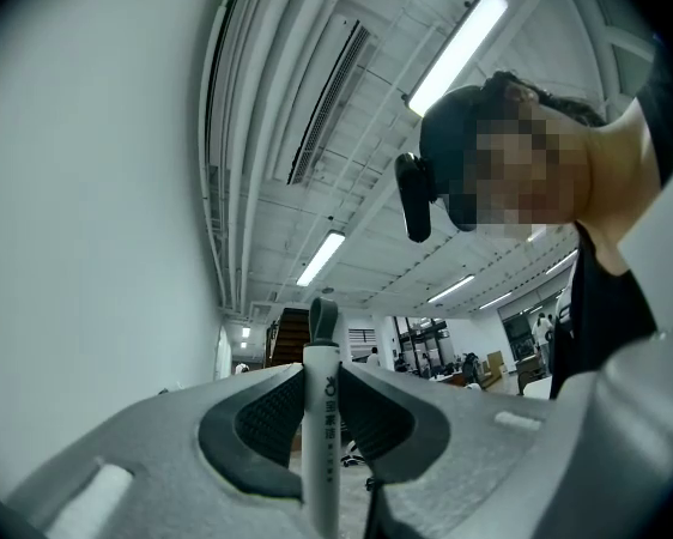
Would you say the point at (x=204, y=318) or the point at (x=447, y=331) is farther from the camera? The point at (x=447, y=331)
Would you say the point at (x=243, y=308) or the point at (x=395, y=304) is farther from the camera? The point at (x=395, y=304)
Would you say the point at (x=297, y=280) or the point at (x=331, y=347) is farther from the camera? The point at (x=297, y=280)
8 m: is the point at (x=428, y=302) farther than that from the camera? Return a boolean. False
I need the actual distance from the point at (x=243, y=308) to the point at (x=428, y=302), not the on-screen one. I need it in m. Approx. 4.16 m
